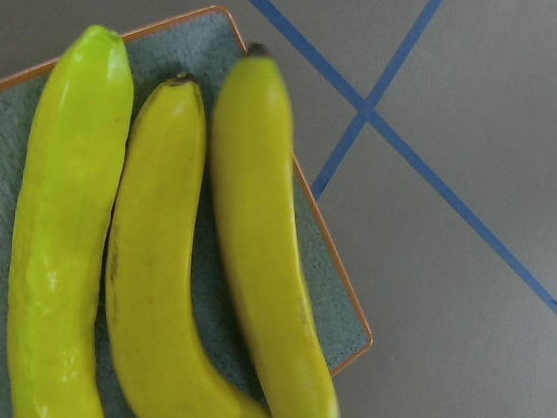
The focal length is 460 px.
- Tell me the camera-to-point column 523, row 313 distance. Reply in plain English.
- I'd estimate 45.1 cm.
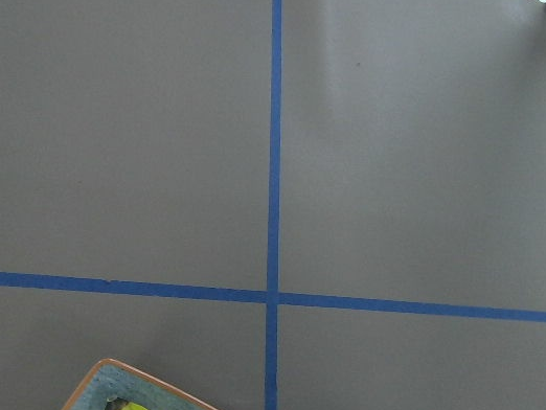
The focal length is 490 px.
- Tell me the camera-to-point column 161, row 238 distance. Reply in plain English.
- I'd estimate 39.6 cm.
